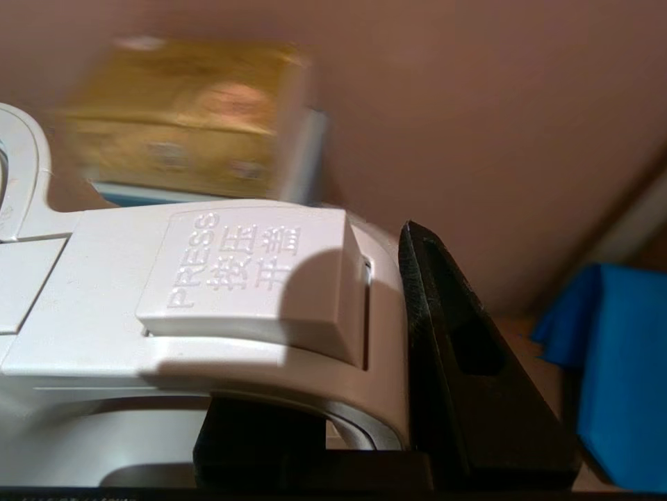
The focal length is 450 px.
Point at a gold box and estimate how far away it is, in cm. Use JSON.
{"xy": [184, 113], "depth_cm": 26.2}
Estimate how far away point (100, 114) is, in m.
0.27
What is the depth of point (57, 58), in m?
0.35
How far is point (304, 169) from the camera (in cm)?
31.2
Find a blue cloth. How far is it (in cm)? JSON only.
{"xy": [663, 332], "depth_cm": 48.4}
